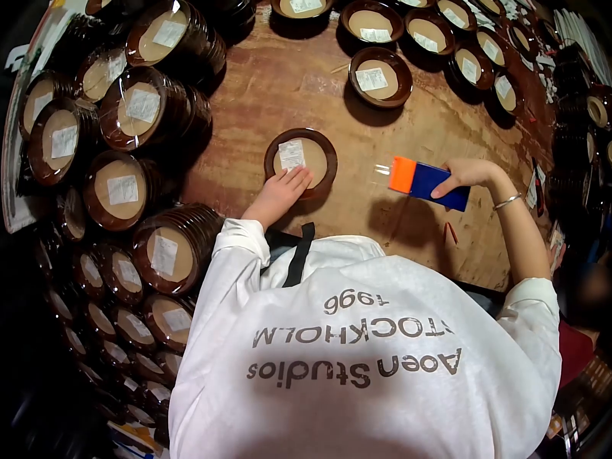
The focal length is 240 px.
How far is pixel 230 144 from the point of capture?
512mm

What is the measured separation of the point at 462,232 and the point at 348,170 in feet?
1.26

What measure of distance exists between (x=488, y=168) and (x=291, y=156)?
0.38 meters

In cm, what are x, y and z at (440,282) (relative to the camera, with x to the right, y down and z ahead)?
(18.0, 7.1, 27.3)

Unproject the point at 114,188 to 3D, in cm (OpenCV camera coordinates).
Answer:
(-35.5, -7.7, 32.3)

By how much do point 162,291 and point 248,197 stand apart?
0.956 feet

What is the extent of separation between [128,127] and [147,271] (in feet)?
0.86

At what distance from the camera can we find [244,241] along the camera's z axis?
0.36 metres

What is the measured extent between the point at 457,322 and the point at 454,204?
0.21 m

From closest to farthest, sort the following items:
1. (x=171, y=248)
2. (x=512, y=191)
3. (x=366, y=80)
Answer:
(x=512, y=191) → (x=171, y=248) → (x=366, y=80)

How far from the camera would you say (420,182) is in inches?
13.70

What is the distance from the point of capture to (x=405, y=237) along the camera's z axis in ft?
1.86

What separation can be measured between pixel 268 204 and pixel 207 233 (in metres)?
0.13

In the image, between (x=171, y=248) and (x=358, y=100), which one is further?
(x=358, y=100)

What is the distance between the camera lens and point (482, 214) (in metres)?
0.56

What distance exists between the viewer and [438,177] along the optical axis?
33.5cm

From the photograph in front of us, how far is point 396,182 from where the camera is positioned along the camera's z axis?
372mm

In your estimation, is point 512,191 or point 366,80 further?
point 366,80

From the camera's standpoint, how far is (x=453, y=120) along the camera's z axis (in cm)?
48.6

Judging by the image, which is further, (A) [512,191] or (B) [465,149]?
(B) [465,149]

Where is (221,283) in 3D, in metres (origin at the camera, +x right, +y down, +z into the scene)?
(-0.113, 0.072, 0.293)

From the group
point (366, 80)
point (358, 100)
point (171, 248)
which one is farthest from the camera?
point (358, 100)

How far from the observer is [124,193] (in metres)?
0.34
